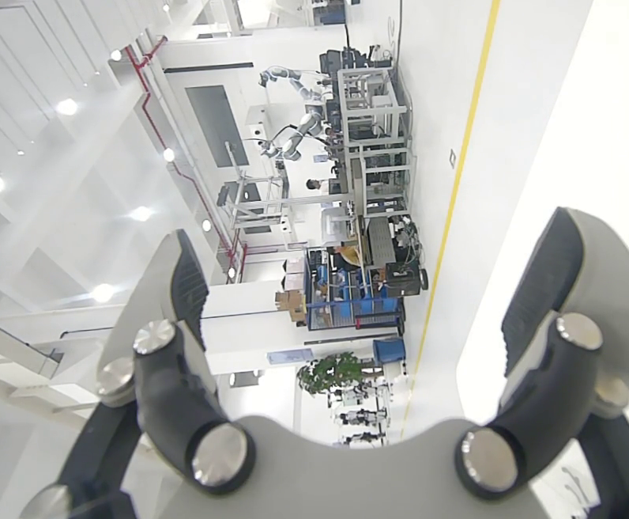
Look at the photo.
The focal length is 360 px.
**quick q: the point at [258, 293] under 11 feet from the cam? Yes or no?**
No.

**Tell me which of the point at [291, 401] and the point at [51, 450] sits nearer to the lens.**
The point at [51, 450].

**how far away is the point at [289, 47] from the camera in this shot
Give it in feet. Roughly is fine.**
26 feet.

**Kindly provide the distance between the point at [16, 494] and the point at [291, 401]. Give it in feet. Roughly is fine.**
17 feet.

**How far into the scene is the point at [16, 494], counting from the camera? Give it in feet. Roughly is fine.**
25 feet.

